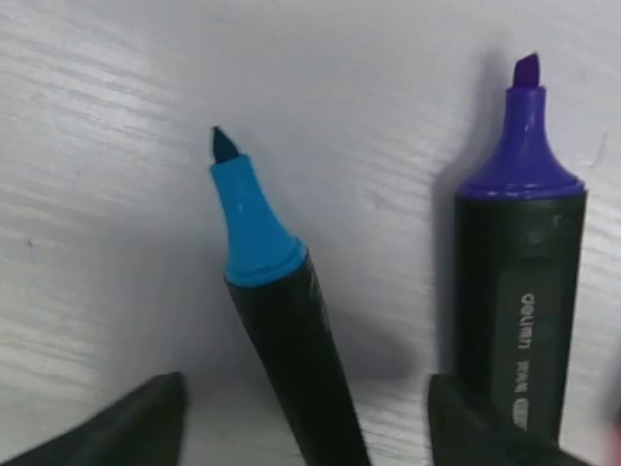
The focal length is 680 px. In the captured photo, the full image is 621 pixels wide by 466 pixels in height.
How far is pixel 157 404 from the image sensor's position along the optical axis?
12.4 centimetres

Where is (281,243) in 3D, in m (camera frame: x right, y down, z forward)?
(-0.005, 0.002, 0.121)

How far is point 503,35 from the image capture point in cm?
14.1

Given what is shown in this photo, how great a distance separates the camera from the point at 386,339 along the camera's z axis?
15.1 cm

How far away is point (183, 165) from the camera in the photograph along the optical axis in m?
0.140

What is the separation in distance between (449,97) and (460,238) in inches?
1.15

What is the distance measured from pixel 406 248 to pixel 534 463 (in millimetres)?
67

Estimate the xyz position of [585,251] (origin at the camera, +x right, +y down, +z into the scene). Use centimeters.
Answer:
(6.3, 0.4, 15.1)

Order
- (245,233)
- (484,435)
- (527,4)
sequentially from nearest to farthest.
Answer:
(484,435), (245,233), (527,4)

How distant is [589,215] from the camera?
5.90 inches

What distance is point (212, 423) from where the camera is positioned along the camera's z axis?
0.151 metres

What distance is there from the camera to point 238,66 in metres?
0.137

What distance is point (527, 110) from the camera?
0.134 meters

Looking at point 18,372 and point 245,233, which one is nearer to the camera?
point 245,233

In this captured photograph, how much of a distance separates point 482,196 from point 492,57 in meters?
0.030

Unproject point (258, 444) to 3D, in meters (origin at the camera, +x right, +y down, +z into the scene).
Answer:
(-0.012, 0.049, 0.153)

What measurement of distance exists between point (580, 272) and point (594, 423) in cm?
4.0

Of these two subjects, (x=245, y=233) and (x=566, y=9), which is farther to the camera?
(x=566, y=9)

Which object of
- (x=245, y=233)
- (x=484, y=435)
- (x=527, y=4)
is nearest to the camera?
(x=484, y=435)

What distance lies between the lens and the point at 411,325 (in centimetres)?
15.1

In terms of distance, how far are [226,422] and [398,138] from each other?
0.074m

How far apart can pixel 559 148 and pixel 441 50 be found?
0.110 ft
